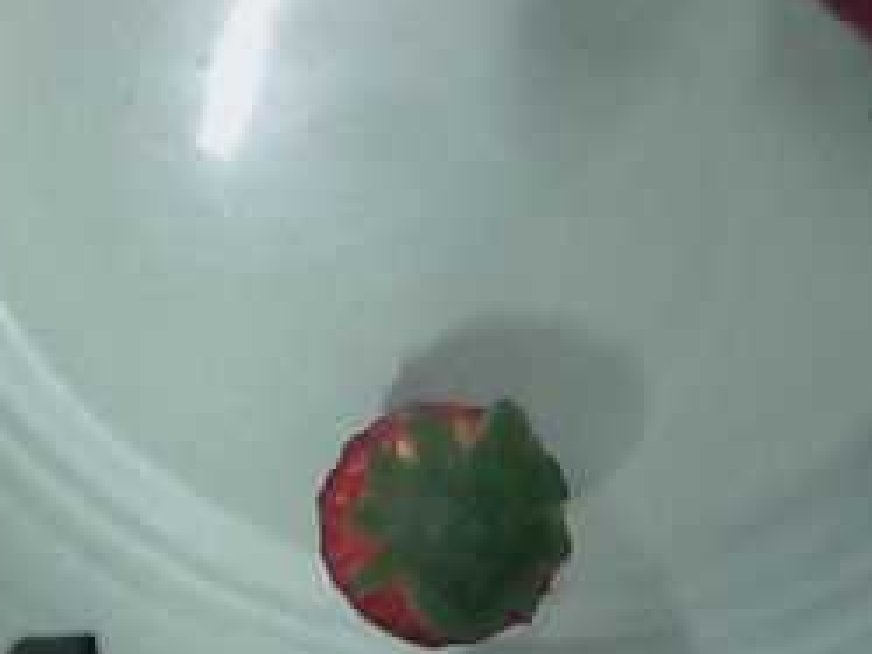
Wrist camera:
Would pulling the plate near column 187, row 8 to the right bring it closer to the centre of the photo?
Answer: yes
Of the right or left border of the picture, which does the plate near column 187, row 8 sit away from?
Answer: right
